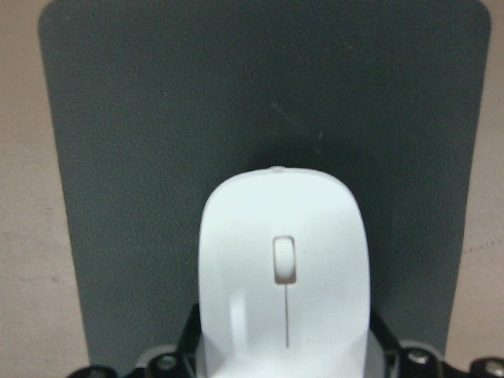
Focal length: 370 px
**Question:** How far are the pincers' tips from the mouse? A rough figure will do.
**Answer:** 5 centimeters

